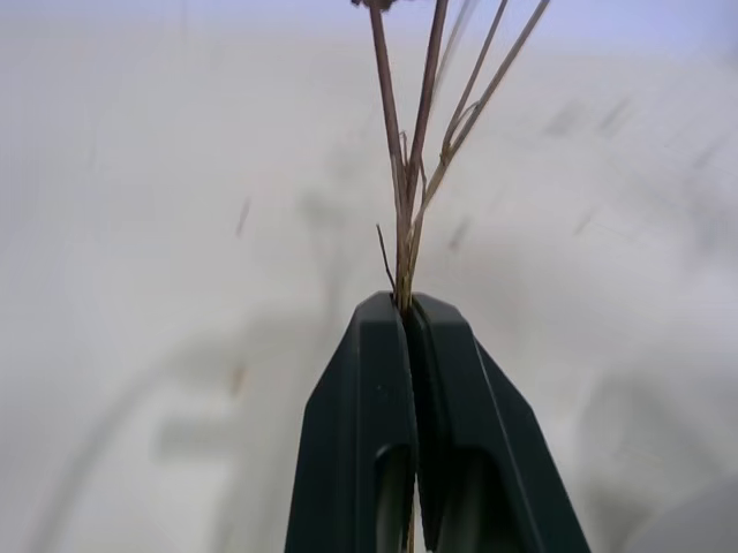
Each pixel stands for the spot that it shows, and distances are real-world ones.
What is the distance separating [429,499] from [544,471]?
19 millimetres

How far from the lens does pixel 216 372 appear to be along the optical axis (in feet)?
0.716

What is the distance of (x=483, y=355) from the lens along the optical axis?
0.073m

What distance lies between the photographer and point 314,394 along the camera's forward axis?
67mm

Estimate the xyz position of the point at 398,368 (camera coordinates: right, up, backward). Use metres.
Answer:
(0.004, -0.013, -0.067)

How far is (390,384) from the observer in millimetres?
65

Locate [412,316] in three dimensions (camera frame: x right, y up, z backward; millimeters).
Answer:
(8, -7, -84)

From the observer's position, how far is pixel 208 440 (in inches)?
7.71

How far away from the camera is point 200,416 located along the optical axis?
202mm

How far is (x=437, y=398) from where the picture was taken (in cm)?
6.5

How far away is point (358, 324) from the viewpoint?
0.246 feet

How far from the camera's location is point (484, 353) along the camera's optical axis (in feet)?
0.241

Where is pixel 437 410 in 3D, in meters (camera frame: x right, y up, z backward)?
(0.010, -0.019, -0.064)
